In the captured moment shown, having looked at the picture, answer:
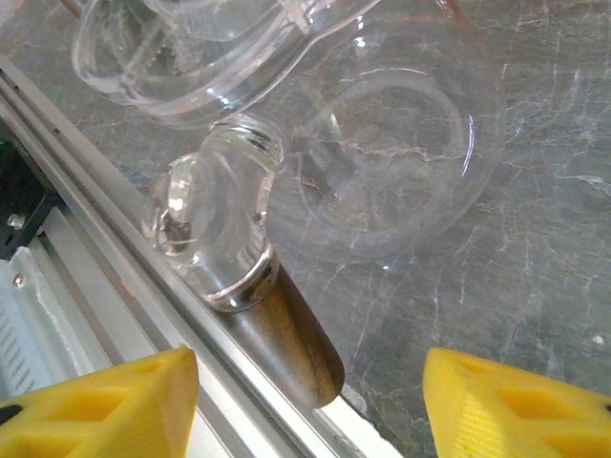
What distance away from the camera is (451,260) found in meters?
0.150

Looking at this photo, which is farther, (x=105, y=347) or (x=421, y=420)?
(x=105, y=347)

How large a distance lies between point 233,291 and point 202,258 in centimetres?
1.1

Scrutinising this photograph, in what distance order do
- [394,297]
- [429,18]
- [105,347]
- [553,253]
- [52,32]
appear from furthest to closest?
[52,32] → [105,347] → [429,18] → [394,297] → [553,253]

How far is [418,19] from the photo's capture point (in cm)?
19.0

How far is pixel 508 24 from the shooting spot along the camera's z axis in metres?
0.166

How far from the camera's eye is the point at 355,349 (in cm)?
15.7

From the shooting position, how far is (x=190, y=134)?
24.7cm

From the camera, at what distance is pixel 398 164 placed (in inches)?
6.78

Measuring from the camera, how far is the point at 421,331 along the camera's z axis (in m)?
0.147

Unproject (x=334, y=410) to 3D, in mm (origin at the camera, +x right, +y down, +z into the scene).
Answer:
(10, 75, 151)

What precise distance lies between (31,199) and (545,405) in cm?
35.9

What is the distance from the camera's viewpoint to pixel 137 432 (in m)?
0.063

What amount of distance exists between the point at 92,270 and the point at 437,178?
23.0 cm

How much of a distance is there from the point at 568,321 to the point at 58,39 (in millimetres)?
501

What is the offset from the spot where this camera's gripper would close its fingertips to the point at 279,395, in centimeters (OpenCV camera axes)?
(-1.4, 4.0, 7.1)

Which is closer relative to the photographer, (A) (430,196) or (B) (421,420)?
(B) (421,420)

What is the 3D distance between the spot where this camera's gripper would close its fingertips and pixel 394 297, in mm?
72

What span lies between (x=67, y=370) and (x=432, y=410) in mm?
240

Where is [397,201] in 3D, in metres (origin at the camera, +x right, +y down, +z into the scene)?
(0.040, -0.011, 0.167)

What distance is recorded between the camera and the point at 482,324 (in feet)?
0.453

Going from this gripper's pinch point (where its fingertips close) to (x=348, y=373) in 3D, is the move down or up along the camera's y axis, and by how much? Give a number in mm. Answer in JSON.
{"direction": "down", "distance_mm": 27}

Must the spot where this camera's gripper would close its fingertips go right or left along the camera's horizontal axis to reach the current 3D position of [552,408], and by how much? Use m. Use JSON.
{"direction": "right", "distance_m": 0.044}

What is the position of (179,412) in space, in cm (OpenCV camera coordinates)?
(-2.8, 4.1, 8.1)

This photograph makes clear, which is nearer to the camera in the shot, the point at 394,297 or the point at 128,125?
the point at 394,297

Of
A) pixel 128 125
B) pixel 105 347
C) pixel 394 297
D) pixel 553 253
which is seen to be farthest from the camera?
pixel 128 125

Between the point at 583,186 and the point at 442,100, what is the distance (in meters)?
0.069
